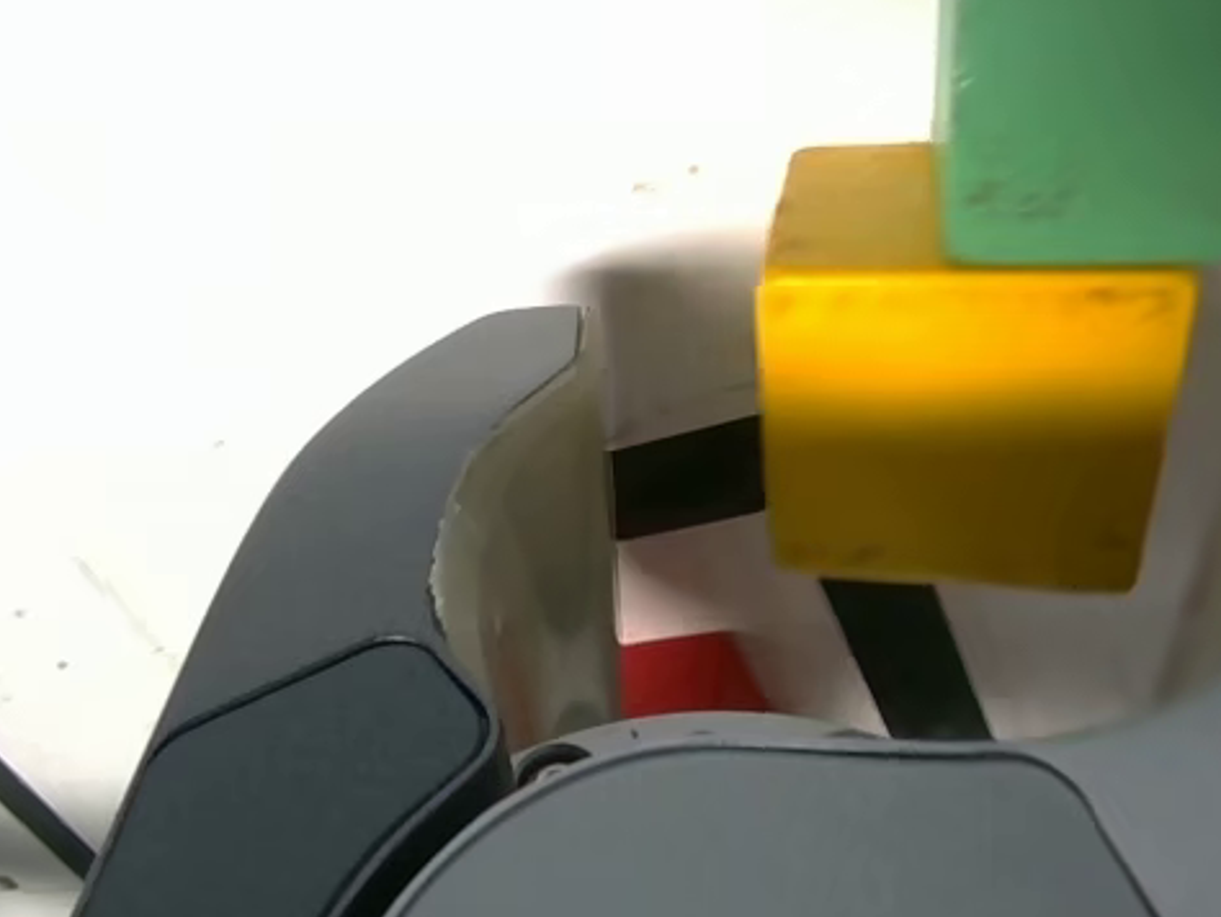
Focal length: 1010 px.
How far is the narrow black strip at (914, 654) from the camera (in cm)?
18.9
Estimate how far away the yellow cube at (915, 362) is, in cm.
9.6
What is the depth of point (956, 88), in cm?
8.7
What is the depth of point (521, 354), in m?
0.11
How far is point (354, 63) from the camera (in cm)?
14.3
